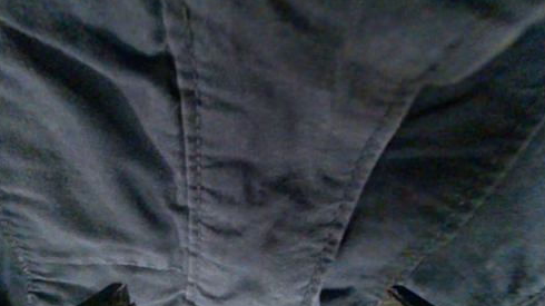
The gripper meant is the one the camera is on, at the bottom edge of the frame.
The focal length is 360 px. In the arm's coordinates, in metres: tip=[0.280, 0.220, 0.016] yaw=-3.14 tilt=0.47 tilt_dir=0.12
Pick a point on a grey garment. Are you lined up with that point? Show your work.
Grey garment: at (161, 112)
Going straight down, the gripper lands at: (267, 285)
Gap right in the image ≈ -0.021 m
Gap up in the image ≈ 0.050 m
Image right, in the arm's axes = (cos(yaw), sin(yaw)) = (cos(-3.14), sin(-3.14)) = (-1.000, -0.002)
Image up, in the arm's axes = (-sin(yaw), cos(yaw)) = (0.002, -1.000)
Move = gap right · image right + gap up · image up = -0.021 · (-1.000, -0.002) + 0.050 · (0.002, -1.000) = (0.021, -0.050) m
Goal = tip + move = (0.280, 0.220) + (0.021, -0.050) = (0.301, 0.170) m
Length of the move = √(0.021² + (-0.050)²) = 0.054 m
Lined up (within 0.02 m)? 0.054 ≥ 0.02, so no
